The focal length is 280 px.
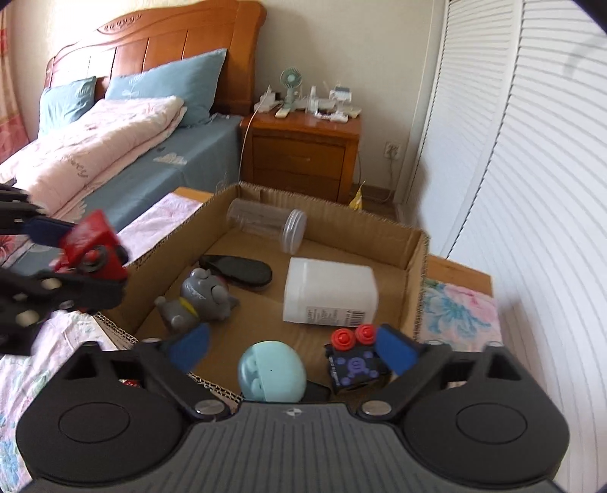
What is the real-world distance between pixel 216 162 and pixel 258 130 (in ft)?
0.74

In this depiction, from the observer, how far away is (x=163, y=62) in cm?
105.0

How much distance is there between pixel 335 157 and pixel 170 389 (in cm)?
109.9

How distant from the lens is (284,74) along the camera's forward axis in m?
1.05

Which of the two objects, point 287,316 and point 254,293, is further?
point 254,293

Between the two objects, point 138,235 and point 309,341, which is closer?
point 309,341

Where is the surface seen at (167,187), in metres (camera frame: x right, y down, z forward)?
(-0.356, -0.204, 0.715)

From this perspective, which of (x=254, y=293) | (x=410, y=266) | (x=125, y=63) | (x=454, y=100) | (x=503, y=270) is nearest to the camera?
(x=254, y=293)

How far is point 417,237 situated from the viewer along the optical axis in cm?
30.7

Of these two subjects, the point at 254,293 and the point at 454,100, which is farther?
the point at 454,100

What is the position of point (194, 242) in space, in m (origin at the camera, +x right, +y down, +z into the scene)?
(-0.117, -0.020, 0.315)

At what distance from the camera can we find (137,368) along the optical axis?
7.5cm

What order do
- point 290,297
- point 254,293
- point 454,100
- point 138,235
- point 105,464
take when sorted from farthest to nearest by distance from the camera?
point 454,100 > point 138,235 > point 254,293 > point 290,297 > point 105,464

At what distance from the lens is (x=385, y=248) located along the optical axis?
332 mm

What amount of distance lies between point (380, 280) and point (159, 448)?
0.31m

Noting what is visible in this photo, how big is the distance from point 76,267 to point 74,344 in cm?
20.4

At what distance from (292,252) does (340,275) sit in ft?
0.29

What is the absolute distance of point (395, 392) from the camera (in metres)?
0.06

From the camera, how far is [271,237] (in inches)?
13.81

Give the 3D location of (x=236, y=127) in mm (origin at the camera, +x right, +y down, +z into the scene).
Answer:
(-238, -535, 1044)

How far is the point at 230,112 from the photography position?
1154 millimetres

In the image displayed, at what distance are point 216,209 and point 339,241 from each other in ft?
0.52

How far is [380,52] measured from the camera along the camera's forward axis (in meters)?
1.02
